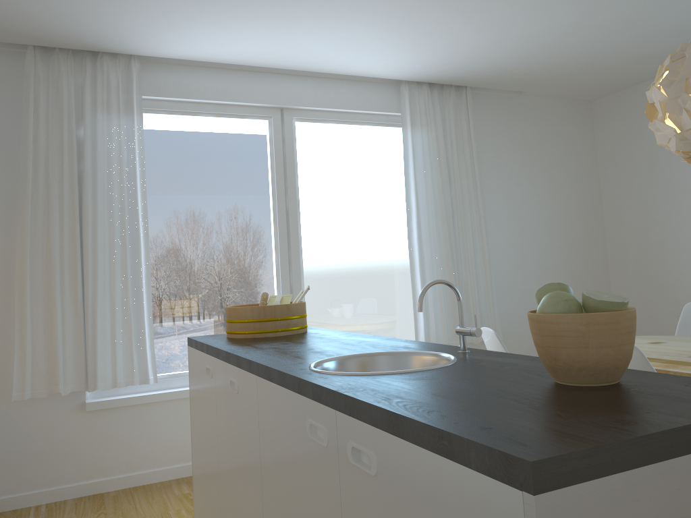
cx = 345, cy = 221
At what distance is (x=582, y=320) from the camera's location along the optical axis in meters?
1.11

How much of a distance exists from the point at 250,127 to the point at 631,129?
3.34m

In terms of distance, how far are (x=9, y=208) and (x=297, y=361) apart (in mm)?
2626

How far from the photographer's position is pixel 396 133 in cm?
483

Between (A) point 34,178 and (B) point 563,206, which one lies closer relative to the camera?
(A) point 34,178

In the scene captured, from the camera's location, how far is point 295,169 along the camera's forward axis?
4.41 m

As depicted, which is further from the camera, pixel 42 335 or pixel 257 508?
pixel 42 335

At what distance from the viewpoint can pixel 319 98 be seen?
4473 millimetres

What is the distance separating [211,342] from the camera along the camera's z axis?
8.33ft

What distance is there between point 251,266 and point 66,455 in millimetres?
1600

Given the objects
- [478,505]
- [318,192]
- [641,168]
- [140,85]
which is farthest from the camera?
[641,168]

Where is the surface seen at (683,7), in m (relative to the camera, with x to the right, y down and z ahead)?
(2.07, -1.31, 3.65)

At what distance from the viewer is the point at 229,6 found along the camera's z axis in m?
3.26

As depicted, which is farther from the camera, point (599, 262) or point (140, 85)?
point (599, 262)

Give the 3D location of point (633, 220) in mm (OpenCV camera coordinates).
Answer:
(2530, -4, 5250)

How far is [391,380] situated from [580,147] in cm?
478

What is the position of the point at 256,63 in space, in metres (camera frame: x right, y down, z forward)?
(-0.62, -1.09, 4.13)

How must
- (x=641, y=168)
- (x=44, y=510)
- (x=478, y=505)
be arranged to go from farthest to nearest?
(x=641, y=168)
(x=44, y=510)
(x=478, y=505)

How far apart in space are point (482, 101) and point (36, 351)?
383 cm

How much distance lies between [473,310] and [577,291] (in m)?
1.21

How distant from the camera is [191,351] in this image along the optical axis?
278 centimetres

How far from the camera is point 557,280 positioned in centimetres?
522

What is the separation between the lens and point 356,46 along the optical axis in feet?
12.9
